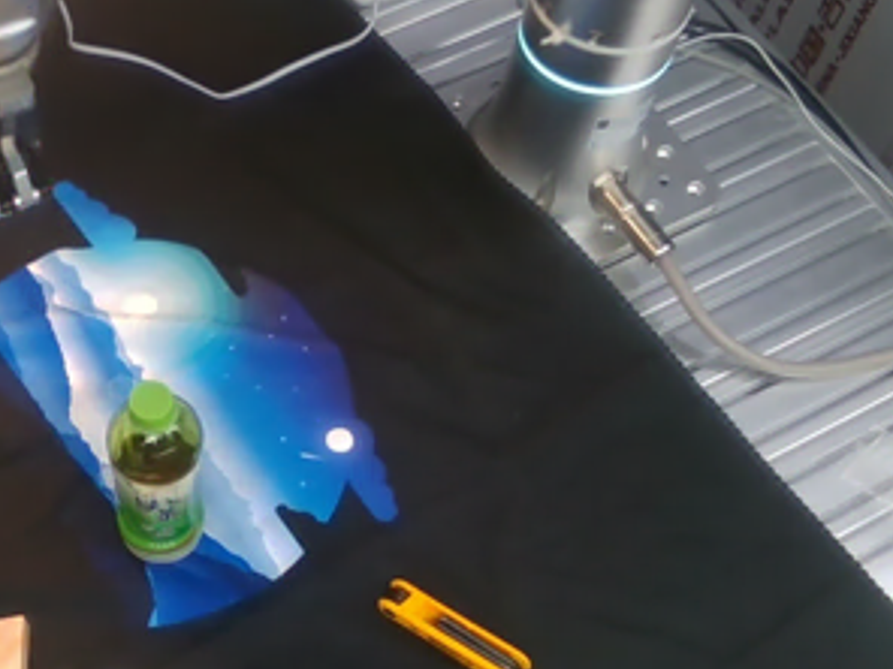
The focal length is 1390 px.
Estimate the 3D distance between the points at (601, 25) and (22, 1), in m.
0.46
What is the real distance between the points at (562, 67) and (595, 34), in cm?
4.7
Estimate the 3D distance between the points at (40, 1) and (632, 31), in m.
0.46
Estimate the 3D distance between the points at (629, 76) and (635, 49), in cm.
3.1
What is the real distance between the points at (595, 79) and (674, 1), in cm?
8.6
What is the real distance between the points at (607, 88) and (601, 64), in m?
0.03
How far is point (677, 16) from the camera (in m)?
1.03
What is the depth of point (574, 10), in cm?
102.7
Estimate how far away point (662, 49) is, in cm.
105.9
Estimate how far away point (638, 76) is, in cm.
107.6
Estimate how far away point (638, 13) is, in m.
1.01
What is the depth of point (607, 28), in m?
1.03
